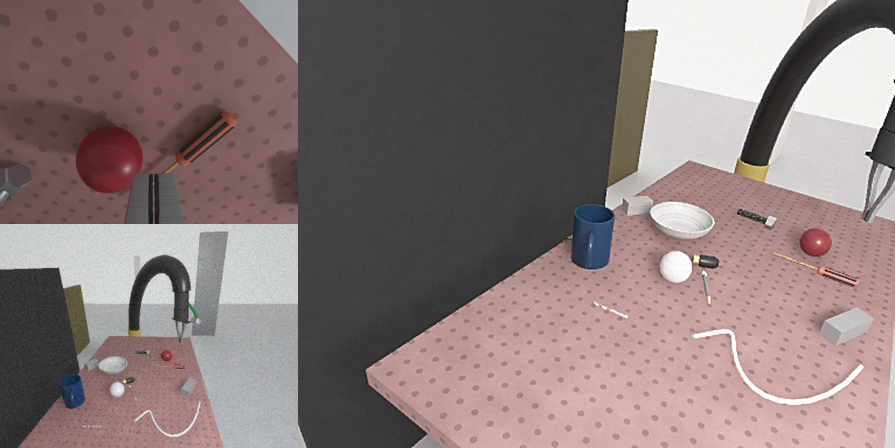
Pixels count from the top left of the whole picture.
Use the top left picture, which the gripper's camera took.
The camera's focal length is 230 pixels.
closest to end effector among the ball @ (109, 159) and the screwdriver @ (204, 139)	the ball
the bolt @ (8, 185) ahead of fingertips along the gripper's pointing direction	7 cm
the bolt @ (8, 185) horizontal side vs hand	left
